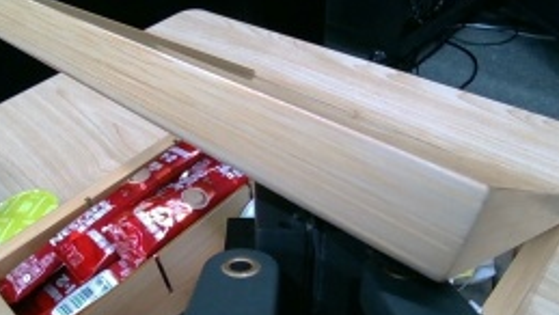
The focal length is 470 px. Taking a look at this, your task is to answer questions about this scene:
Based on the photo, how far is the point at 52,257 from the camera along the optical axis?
0.803ft

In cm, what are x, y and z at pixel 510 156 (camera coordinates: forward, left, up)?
(38.2, -18.3, 0.0)

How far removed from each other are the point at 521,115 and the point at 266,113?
15.87 inches

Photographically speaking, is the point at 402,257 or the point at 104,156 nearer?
the point at 402,257

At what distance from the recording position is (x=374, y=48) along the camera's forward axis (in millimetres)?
1667

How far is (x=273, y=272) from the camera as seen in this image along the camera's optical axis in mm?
70

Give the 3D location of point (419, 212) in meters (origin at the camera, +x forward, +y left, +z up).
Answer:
(0.065, -0.019, -0.008)

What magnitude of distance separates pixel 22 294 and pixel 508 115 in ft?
1.305

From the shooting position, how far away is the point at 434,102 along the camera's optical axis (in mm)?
446

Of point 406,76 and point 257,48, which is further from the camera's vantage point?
point 257,48

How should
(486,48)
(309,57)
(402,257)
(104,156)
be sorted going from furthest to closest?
(486,48) → (309,57) → (104,156) → (402,257)

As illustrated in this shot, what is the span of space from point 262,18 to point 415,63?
0.632 metres

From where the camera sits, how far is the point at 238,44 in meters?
0.570

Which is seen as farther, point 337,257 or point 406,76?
point 406,76

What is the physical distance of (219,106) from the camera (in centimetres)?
8.5

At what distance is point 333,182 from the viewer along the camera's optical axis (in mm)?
72

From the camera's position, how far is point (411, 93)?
460 millimetres

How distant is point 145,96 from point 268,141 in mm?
33

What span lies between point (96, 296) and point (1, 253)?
72mm

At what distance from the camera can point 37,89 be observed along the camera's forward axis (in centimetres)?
53.8

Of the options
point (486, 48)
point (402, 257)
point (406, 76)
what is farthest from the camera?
point (486, 48)

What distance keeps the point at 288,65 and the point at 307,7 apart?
3.369 feet

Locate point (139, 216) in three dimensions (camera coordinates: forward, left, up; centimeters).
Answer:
(25.0, 7.6, -3.2)
